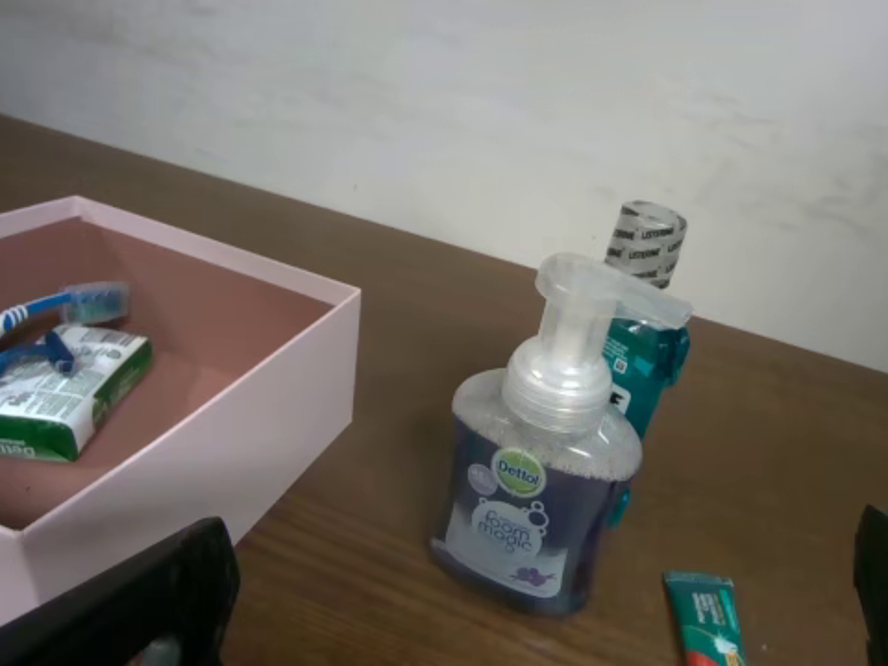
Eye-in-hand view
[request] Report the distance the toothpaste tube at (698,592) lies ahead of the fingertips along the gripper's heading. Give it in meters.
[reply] About 0.145 m.
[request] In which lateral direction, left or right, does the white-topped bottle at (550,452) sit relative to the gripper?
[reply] I'd say right.
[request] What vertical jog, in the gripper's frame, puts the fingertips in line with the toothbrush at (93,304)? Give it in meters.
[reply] The up/down offset of the toothbrush at (93,304) from the tool axis, in the end effector's frame, is 0.061 m down.
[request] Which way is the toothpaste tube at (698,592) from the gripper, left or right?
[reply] Right, I think.
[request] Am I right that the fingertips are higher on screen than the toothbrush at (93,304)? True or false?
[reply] False.
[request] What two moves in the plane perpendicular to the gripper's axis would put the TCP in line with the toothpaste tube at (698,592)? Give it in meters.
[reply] The alignment correction needed for the toothpaste tube at (698,592) in the end effector's frame is 0.087 m right and 0.171 m down.
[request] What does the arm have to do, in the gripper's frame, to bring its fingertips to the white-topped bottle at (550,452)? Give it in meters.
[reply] Go 0.010 m right, 0.067 m down and 0.119 m forward.
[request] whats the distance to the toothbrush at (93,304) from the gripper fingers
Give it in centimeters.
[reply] Around 36.7 cm to the toothbrush at (93,304).
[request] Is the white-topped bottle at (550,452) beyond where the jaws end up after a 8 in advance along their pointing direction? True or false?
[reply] false
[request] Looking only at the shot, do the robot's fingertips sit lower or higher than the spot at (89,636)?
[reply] In the shot, the robot's fingertips appear higher than the spot at (89,636).
